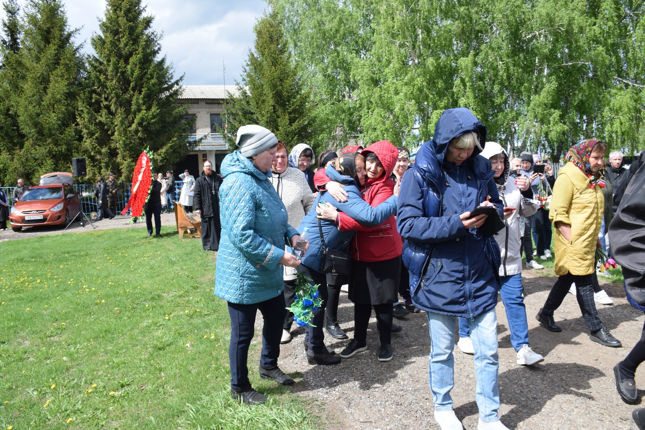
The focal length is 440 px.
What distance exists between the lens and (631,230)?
1.98m

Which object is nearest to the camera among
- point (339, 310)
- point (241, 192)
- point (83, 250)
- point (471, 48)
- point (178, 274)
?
point (241, 192)

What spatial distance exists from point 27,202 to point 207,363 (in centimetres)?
1739

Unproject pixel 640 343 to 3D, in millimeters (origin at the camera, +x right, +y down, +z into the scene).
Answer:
(2420, 979, 3338)

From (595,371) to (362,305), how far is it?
211 cm

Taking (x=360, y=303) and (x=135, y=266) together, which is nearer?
(x=360, y=303)

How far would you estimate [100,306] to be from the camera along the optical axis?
20.6ft

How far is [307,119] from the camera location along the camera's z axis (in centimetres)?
2291

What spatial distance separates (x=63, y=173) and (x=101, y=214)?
3.96 meters

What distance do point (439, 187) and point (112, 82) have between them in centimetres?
2660

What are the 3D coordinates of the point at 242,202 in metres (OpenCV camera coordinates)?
(-0.56, -0.09, 3.05)

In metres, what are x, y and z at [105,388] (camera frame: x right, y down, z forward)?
(-1.87, 1.50, 3.77)

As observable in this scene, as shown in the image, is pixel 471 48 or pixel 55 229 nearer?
pixel 55 229

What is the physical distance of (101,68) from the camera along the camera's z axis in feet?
82.7

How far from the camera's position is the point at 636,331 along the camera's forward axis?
4.87 m

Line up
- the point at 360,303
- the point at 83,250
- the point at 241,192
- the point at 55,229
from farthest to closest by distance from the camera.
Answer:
the point at 55,229, the point at 83,250, the point at 360,303, the point at 241,192

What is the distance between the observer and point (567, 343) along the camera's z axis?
14.9 feet

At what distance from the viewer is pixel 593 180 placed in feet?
14.9

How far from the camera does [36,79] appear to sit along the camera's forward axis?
25203 millimetres

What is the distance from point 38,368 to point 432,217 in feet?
13.2

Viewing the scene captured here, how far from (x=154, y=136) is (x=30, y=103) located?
690 cm

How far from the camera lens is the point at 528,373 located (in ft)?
12.6
